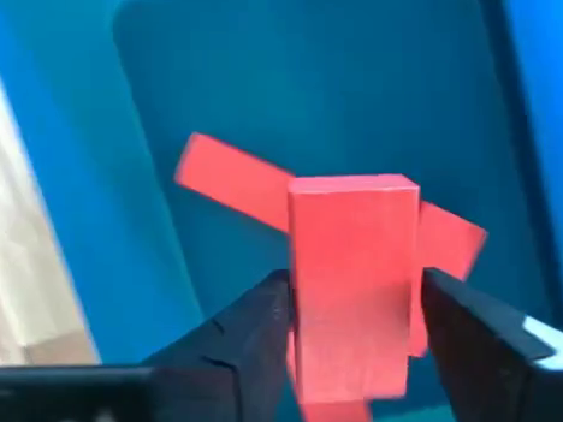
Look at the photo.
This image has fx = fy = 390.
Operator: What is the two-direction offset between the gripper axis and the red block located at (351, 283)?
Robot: 3mm left; 7mm up
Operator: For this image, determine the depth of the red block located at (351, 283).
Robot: 96mm
